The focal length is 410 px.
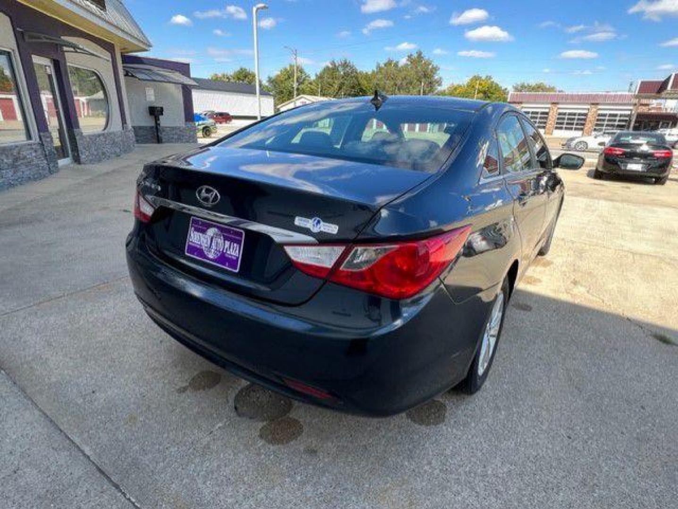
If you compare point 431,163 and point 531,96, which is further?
point 531,96

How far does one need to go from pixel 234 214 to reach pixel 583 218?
6785mm

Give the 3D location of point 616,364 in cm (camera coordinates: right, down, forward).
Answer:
(180, 71, 264)

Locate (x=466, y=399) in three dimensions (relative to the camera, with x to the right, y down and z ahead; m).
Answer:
(0.69, 0.79, 2.21)

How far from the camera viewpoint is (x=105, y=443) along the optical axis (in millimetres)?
1825

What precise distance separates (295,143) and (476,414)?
5.80ft

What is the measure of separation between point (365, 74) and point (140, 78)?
69774 millimetres

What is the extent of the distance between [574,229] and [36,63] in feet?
34.7

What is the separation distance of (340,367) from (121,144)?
44.1ft

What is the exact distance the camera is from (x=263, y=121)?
2.87 metres

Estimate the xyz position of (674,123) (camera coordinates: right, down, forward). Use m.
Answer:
(35.24, -13.75, 42.81)

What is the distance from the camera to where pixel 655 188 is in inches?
409

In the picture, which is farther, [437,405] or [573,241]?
[573,241]

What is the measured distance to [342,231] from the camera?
1.40m

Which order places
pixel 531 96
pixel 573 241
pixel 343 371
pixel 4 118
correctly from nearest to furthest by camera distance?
pixel 343 371
pixel 573 241
pixel 4 118
pixel 531 96

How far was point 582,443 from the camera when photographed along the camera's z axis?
1961 mm

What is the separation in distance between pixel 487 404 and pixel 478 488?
0.57m

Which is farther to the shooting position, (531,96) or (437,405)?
(531,96)

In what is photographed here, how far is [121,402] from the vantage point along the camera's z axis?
2.08 m

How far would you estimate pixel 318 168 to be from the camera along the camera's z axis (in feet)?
5.82

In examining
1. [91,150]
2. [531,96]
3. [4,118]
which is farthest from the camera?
[531,96]

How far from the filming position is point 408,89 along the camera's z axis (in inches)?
2992

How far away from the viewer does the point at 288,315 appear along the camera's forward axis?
1.50 meters
